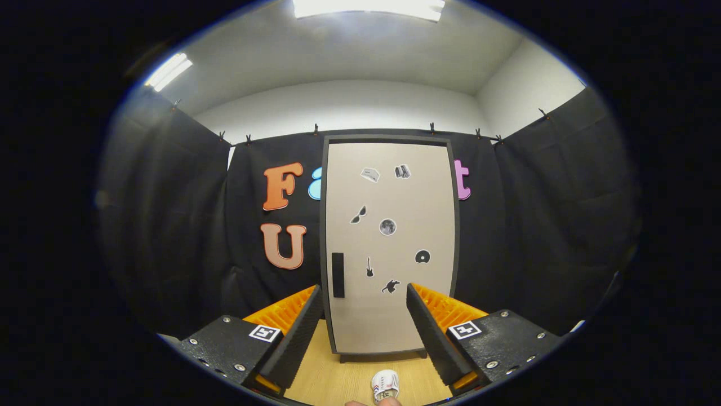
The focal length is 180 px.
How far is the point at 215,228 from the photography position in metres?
0.850

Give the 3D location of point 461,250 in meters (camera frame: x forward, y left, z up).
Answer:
(0.935, -0.550, -0.264)

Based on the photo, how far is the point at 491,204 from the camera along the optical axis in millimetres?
961

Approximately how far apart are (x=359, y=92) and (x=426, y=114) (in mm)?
771

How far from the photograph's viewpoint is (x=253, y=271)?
36.36 inches

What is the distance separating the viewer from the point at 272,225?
0.973 metres

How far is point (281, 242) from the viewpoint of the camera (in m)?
0.957

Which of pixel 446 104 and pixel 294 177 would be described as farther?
pixel 446 104

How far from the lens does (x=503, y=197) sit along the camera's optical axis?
96.3 cm

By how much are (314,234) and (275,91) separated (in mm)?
2160

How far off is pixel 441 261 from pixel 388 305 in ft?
0.636

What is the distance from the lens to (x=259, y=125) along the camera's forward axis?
153.7 cm

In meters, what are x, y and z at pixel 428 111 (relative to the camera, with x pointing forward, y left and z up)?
(1.571, -0.655, 1.176)

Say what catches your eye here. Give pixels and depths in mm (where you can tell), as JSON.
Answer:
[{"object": "dark handle", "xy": [337, 274], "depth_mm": 410}, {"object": "cabinet", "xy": [390, 242], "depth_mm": 445}, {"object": "worktop", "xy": [332, 378]}, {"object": "small white shoe", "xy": [385, 385]}]

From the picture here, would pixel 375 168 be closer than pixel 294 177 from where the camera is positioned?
Yes

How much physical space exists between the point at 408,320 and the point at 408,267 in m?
0.186

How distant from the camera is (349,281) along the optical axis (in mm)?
429

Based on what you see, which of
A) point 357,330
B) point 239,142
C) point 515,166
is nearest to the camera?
point 357,330
